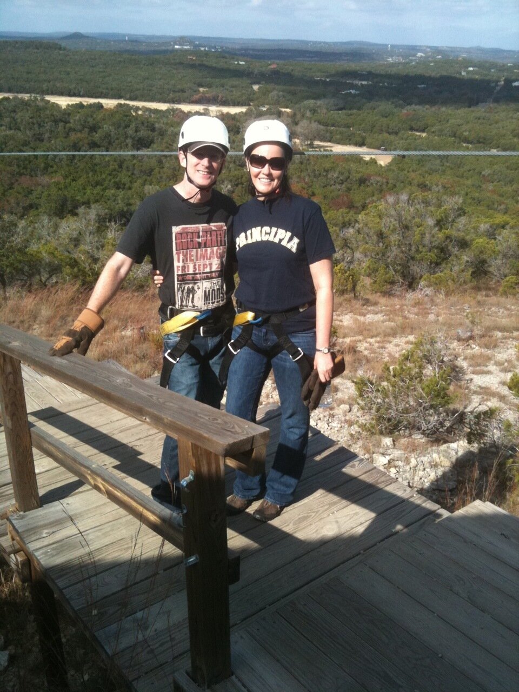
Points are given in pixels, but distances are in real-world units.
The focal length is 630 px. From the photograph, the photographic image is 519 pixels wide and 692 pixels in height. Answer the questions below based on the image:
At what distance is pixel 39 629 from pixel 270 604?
1.10 m

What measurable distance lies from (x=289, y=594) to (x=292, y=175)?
30628mm

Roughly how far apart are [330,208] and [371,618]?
2270cm

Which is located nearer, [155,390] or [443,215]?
[155,390]

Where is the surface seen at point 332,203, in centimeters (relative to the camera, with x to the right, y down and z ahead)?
(310, -609, 2702)

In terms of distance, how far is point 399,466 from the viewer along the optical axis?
177 inches

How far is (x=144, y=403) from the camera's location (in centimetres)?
167

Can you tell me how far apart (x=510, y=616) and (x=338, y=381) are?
156 inches

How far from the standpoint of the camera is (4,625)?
3016mm

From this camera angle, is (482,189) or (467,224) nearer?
(467,224)

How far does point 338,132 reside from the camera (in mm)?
42469

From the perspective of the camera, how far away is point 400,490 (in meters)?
3.13

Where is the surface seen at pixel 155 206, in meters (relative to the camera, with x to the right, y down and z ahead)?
(-0.40, -0.54, 2.45)

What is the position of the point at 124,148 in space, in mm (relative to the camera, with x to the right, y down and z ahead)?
(-7074, -10294, 33125)

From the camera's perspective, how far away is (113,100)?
167ft

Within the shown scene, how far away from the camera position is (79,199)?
82.6ft

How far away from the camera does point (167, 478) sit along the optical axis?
8.29 feet

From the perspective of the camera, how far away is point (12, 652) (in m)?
2.83

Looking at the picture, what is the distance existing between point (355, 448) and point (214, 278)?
2.59 m

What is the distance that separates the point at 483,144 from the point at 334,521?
3846 centimetres

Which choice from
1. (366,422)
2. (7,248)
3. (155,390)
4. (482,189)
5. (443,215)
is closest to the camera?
(155,390)

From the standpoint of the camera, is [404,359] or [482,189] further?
[482,189]

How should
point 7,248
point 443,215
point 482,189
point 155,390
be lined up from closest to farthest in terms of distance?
point 155,390 → point 7,248 → point 443,215 → point 482,189
